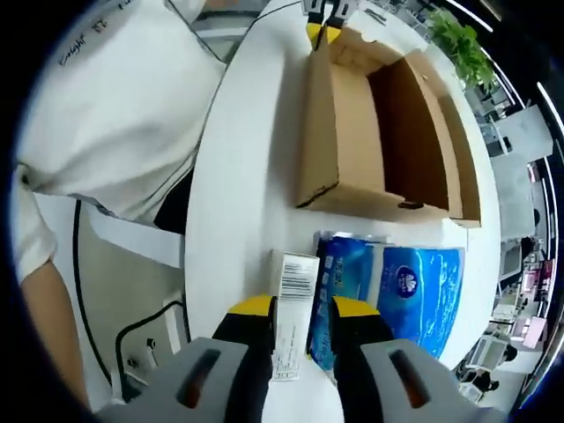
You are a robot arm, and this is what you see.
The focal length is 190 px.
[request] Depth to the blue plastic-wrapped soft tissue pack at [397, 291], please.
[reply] 9.3 cm
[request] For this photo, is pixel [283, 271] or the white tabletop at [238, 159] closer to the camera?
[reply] pixel [283, 271]
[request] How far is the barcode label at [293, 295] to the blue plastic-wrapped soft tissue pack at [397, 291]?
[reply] 7.4 cm
